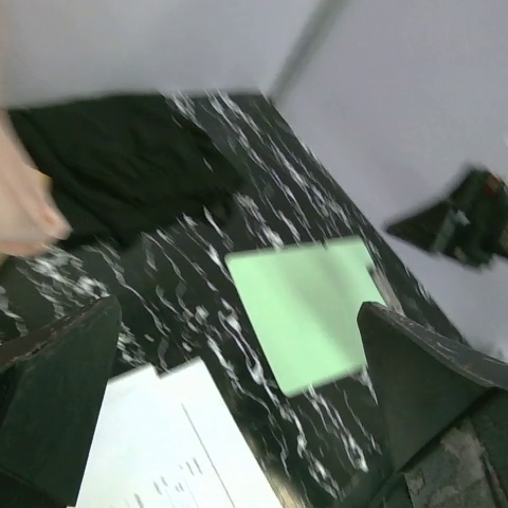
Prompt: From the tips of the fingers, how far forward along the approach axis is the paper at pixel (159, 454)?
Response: Close to 4 centimeters.

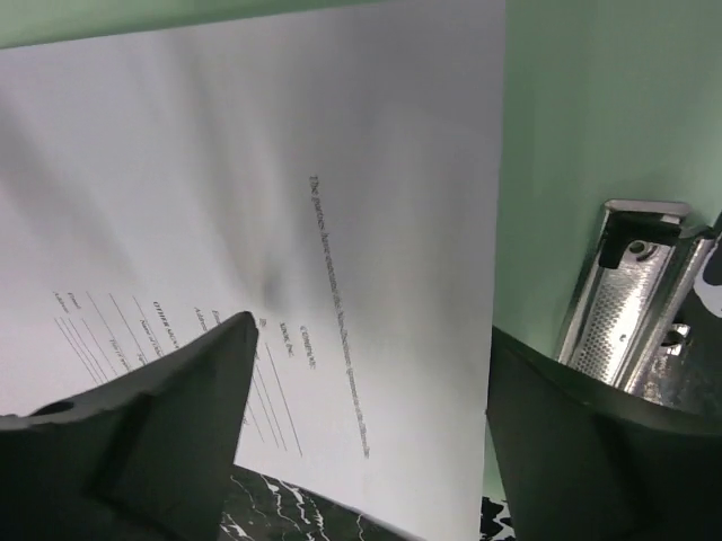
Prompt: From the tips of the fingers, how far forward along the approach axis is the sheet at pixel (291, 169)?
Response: Close to 3 centimeters.

